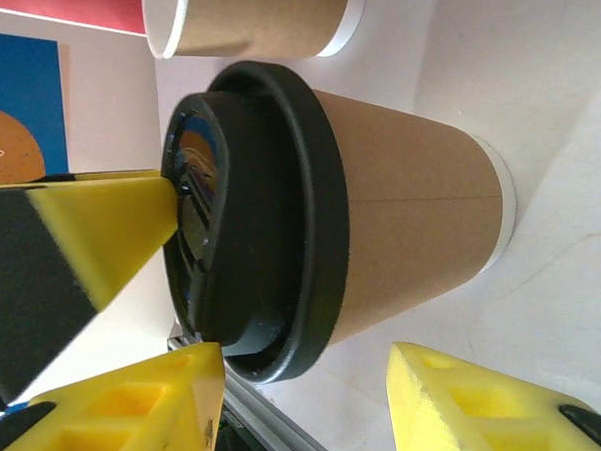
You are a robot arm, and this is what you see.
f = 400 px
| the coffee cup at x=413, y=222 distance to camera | 4 in. |
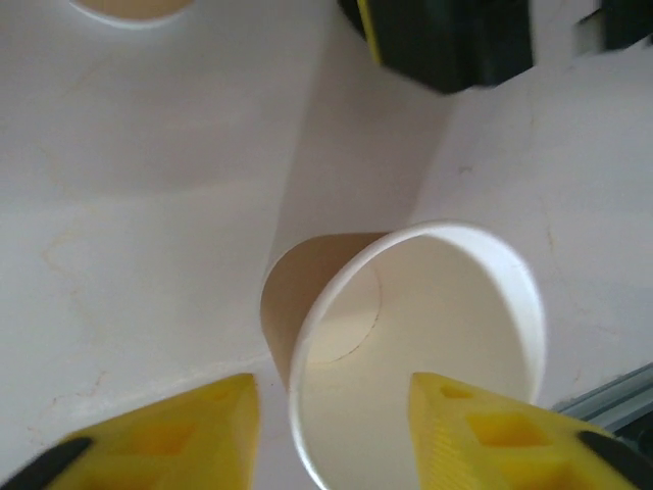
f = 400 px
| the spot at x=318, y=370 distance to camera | 8 in. |
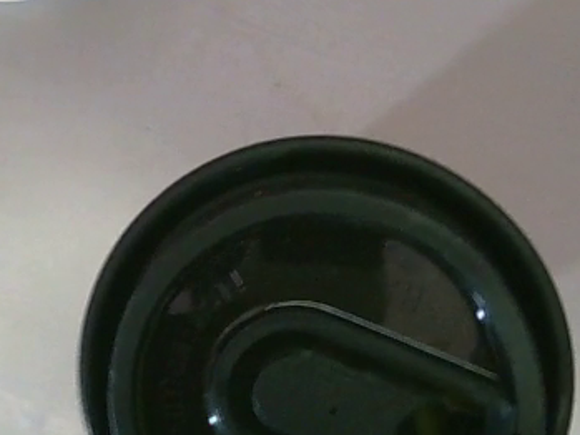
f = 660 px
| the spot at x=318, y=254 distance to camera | 5 in. |
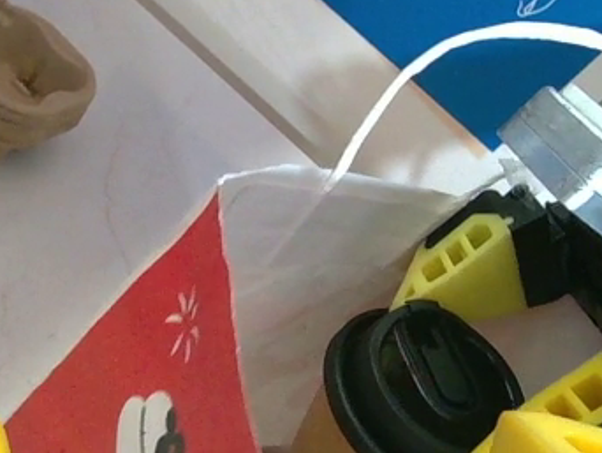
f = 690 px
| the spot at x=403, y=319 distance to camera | 11 in. |
